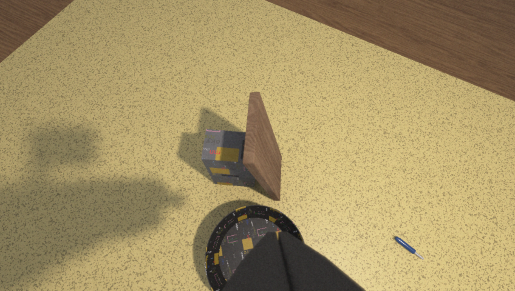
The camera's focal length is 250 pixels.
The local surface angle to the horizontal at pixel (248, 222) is 0 deg.
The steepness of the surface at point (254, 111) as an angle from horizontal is 14 deg.
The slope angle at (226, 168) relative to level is 90 deg.
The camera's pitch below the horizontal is 68 deg.
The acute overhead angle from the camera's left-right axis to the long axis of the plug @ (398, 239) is 40 deg.
